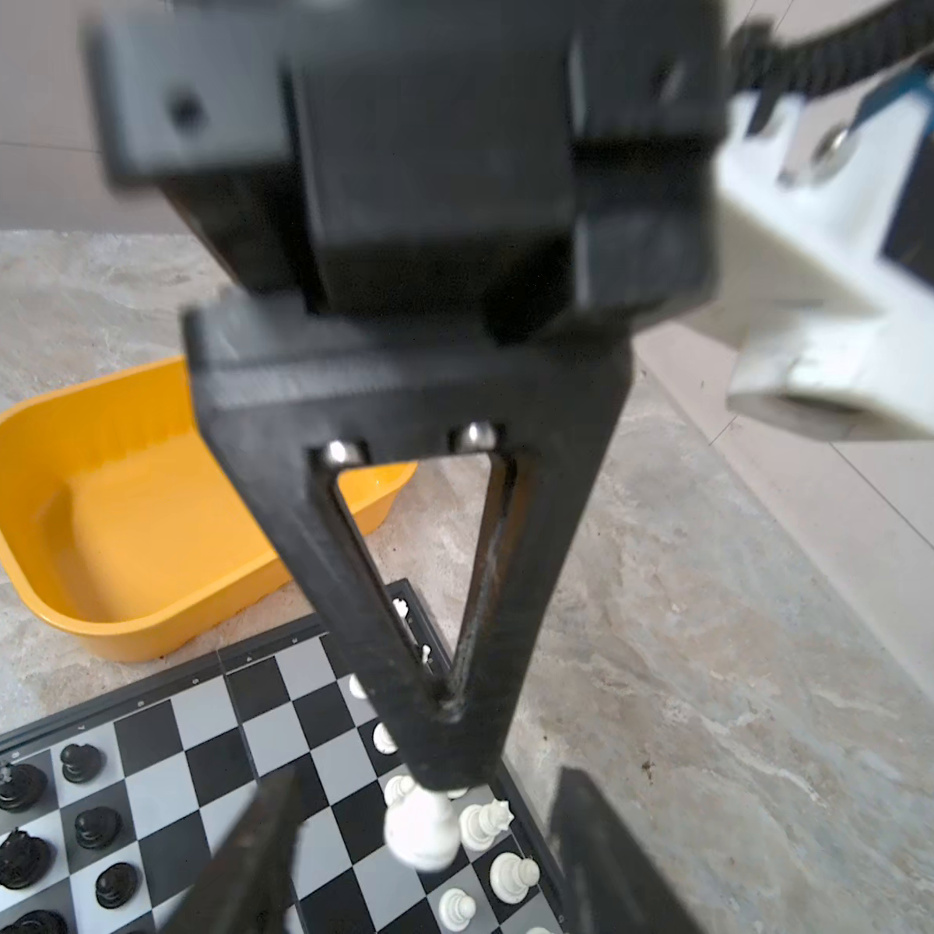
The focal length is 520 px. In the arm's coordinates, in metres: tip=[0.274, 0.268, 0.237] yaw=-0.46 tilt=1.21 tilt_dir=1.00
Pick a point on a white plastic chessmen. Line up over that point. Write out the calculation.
White plastic chessmen: at (406, 831)
Where the gripper would land: (392, 830)
Gap right in the picture: about 0.003 m
Gap up in the picture: about 0.000 m
Picture right, in the arm's axes = (cos(yaw), sin(yaw)) = (cos(-0.46), sin(-0.46)) = (0.896, -0.444)
Picture up, in the arm's axes = (-sin(yaw), cos(yaw)) = (0.444, 0.896)
Move = gap right * picture right + gap up * picture up = 0.003 * (0.896, -0.444) + 0.000 * (0.444, 0.896) = (0.003, -0.001) m
Goal = tip + move = (0.274, 0.268) + (0.003, -0.001) = (0.277, 0.267) m
Distance to move = sqrt(0.003^2 + (-0.001)^2) = 0.003 m
Lined up before the move (within 0.02 m)? 0.003 < 0.02, so yes
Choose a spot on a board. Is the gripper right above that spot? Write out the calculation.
Board: at (256, 708)
Where the gripper would land: (392, 830)
Gap right in the picture: about -0.037 m
Gap up in the picture: about 0.089 m
Picture right, in the arm's axes = (cos(yaw), sin(yaw)) = (cos(-0.46), sin(-0.46)) = (0.896, -0.444)
Picture up, in the arm's axes = (-sin(yaw), cos(yaw)) = (0.444, 0.896)
Move = gap right * picture right + gap up * picture up = -0.037 * (0.896, -0.444) + 0.089 * (0.444, 0.896) = (0.006, 0.096) m
Goal = tip + move = (0.274, 0.268) + (0.006, 0.096) = (0.280, 0.364) m
Distance to move = sqrt(0.006^2 + 0.096^2) = 0.096 m
Lined up (within 0.02 m)? 0.096 >= 0.02, so no
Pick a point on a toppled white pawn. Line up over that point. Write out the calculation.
Toppled white pawn: at (515, 873)
Where the gripper would land: (392, 830)
Gap right in the picture: about 0.104 m
Gap up in the picture: about 0.020 m, after correcting for the viewing angle (in raw pixels, the point is below the landing spot)
Picture right, in the arm's axes = (cos(yaw), sin(yaw)) = (cos(-0.46), sin(-0.46)) = (0.896, -0.444)
Picture up, in the arm's axes = (-sin(yaw), cos(yaw)) = (0.444, 0.896)
Move = gap right * picture right + gap up * picture up = 0.104 * (0.896, -0.444) + 0.020 * (0.444, 0.896) = (0.102, -0.028) m
Goal = tip + move = (0.274, 0.268) + (0.102, -0.028) = (0.376, 0.240) m
Distance to move = sqrt(0.102^2 + (-0.028)^2) = 0.106 m
Lined up before the move (within 0.02 m)? 0.106 >= 0.02, so no
